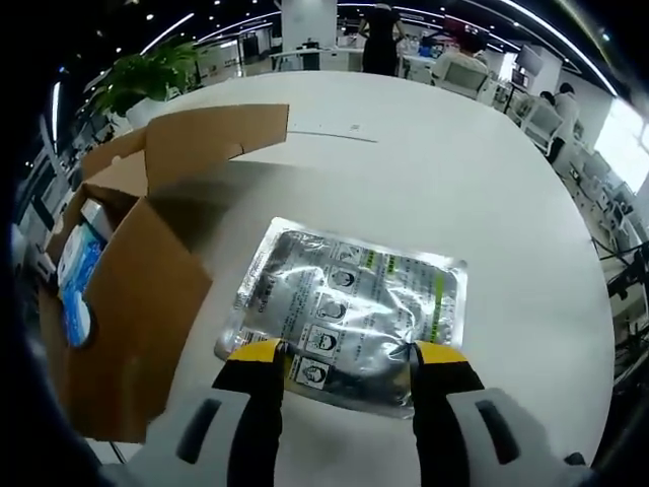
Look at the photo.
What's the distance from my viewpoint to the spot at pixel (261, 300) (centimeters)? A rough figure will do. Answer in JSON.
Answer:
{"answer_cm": 14}
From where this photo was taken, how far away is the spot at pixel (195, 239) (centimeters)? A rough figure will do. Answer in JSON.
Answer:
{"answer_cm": 16}
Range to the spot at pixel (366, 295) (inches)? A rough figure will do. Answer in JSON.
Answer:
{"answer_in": 5}
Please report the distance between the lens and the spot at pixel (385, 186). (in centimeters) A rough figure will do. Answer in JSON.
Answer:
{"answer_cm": 20}
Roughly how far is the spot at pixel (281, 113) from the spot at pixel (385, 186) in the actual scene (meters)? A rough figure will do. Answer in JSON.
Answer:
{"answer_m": 0.12}
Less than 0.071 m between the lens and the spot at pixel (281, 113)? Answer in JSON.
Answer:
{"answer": false}
